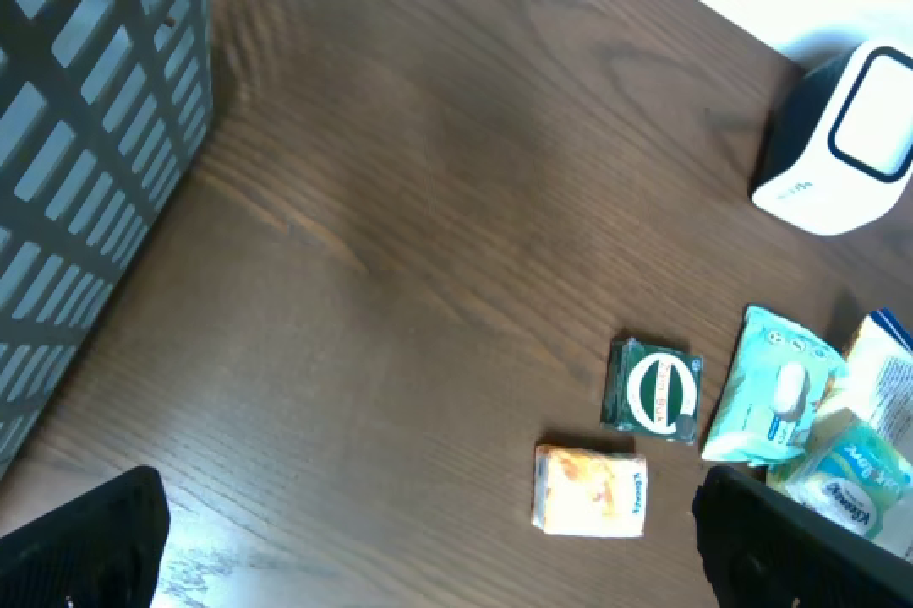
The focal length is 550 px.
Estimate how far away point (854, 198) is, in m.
0.402
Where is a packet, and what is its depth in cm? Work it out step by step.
Location: (785, 365)
Opposite edges: (756, 465), (800, 326)
Span in pixels = √((800 - 756)² + (465 - 326)²) = 146 px
Actual span ≈ 11.0 cm
Depth = focal length × actual span / span in pixels = 550 × 11.0 / 146 = 41.4 cm
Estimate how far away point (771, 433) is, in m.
0.384
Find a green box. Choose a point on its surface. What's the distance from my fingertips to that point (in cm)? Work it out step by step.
Where the fingertips would meet: pixel (420, 499), depth ≈ 9.5 cm
Green box: pixel (653, 372), depth ≈ 38.2 cm
Ahead = object depth - fingertip depth = 38.2 - 9.5 = 28.7 cm
Right of the fingertips ≈ 15.9 cm
Down from the fingertips ≈ 1.3 cm
Total distance = √(ahead² + right² + down²) = √(28.7² + 15.9² + 1.3²) = 32.8 cm
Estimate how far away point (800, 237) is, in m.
0.458
